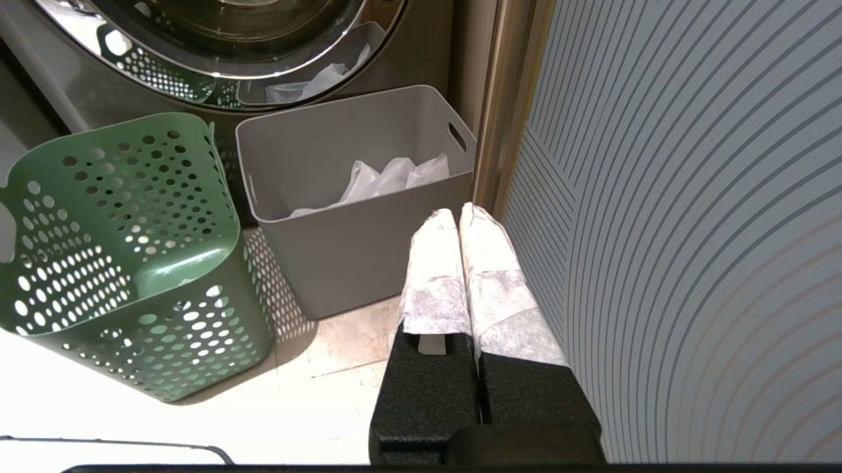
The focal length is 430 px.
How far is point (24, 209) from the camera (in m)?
0.59
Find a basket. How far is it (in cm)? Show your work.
Pixel: (119, 198)
Edge pixels: (76, 134), (160, 400)
Size in the image = sqrt((160 - 76)**2 + (400 - 134)**2) = 279 px
Real size ~ 42.2 cm
Depth = focal length * real size / size in the image = 430 * 42.2 / 279 = 65.0 cm
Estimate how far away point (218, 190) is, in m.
0.77
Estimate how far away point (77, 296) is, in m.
0.62
